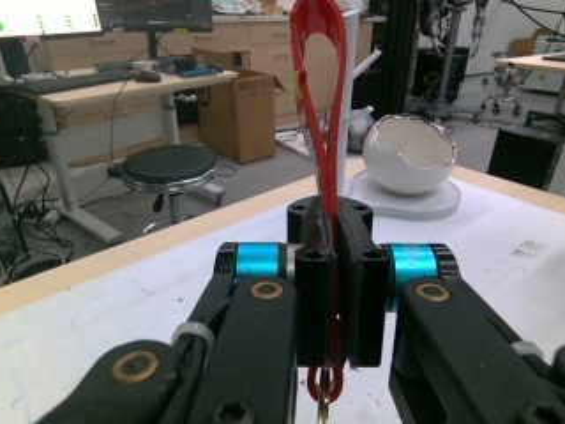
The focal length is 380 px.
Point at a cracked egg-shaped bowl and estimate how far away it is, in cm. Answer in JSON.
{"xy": [417, 174], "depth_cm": 53.3}
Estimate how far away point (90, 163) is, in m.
2.039
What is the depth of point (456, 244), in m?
0.487
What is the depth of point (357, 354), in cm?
8.4
